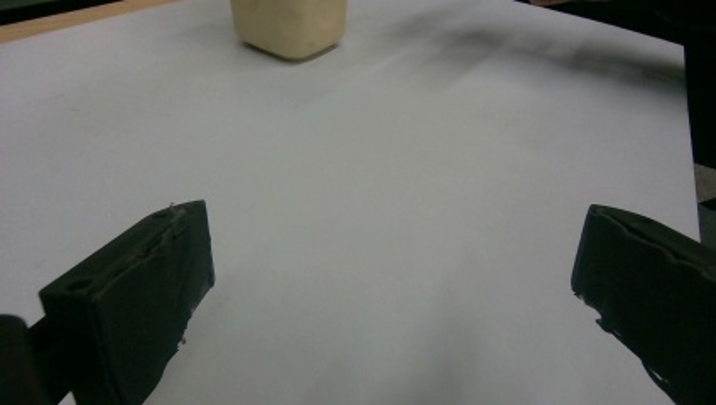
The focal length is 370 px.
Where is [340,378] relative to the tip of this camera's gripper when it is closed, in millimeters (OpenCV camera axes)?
(-16, 59, 24)

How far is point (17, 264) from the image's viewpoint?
15.8 centimetres

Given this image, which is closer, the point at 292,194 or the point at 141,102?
the point at 292,194

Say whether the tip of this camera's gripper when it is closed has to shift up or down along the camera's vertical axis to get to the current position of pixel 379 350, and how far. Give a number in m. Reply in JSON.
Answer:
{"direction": "down", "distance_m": 0.052}

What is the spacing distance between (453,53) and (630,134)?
6.85 inches

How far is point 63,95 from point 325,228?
21.7cm

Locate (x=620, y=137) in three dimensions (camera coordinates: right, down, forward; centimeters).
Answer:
(20.4, -5.1, 28.2)

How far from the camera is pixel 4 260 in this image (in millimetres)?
158

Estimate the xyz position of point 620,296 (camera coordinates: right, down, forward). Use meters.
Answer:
(0.054, 0.019, 0.075)

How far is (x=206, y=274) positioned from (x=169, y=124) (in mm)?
190

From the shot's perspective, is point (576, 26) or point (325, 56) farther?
point (576, 26)

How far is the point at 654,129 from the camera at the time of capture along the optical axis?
0.977ft

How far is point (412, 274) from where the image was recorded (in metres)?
0.174

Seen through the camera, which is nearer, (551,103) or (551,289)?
(551,289)

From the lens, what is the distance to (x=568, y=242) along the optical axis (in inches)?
7.81

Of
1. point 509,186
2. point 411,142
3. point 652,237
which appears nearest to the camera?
point 652,237

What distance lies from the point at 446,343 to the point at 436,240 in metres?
0.055

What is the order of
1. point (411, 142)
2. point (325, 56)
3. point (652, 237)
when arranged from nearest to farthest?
point (652, 237)
point (411, 142)
point (325, 56)

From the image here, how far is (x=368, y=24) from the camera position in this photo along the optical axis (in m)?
0.404

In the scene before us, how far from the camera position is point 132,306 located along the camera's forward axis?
0.062 metres

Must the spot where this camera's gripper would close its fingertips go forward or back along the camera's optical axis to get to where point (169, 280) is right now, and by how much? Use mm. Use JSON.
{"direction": "back", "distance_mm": 42}

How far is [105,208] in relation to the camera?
18.4 cm

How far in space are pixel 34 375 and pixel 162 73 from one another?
0.291 meters

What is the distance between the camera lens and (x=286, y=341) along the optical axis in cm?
14.5

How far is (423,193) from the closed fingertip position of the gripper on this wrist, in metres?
0.106

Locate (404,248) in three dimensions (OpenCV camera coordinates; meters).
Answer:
(0.023, 0.023, 0.184)

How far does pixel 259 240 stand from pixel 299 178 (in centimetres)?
5.0
